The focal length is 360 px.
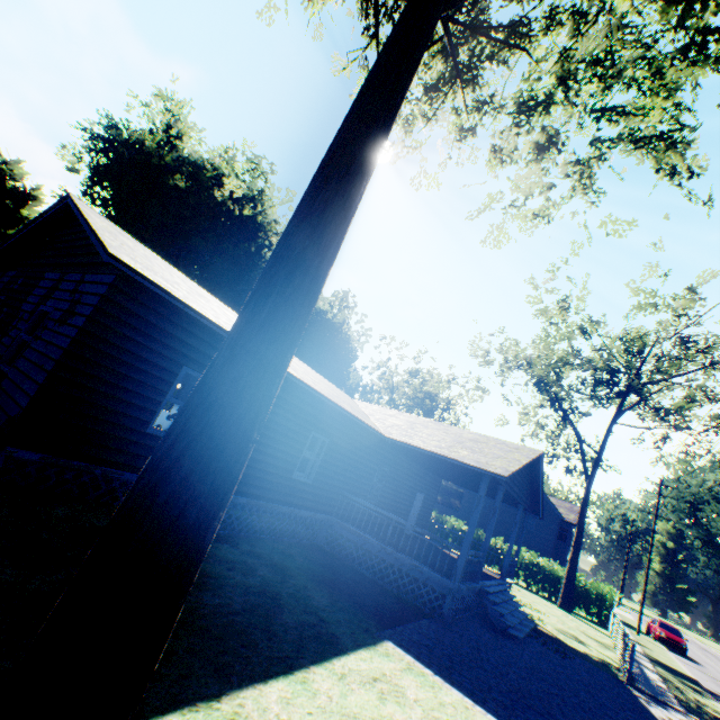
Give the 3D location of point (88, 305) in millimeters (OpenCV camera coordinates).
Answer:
(-5165, -1037, 6844)

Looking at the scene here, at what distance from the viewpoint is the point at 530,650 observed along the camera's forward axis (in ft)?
37.1

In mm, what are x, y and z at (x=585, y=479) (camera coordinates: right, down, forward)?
(16467, 8747, 26281)

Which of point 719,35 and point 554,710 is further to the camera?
point 554,710

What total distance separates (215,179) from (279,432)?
131ft

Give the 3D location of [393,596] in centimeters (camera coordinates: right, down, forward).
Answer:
(99, 705, 1072)

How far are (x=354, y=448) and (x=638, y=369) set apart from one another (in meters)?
21.3

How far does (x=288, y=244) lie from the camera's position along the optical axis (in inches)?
134

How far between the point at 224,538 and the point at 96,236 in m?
7.63

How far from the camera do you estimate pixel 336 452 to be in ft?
43.3

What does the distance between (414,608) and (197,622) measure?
732cm

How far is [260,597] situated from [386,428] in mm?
8323

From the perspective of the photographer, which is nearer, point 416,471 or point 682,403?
point 416,471

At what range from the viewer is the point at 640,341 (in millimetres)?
22219

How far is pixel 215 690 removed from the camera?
167 inches

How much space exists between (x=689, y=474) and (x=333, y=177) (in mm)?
101079

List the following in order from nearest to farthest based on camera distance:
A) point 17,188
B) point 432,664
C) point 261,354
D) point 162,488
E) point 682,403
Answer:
point 162,488 < point 261,354 < point 432,664 < point 682,403 < point 17,188

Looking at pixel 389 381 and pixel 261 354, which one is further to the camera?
pixel 389 381

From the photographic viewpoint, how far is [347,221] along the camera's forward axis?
3.79 m

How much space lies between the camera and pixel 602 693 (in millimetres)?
10156

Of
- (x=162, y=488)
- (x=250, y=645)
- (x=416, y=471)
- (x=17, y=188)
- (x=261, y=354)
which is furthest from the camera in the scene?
(x=17, y=188)

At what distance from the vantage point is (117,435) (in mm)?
7297

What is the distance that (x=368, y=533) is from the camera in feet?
44.9
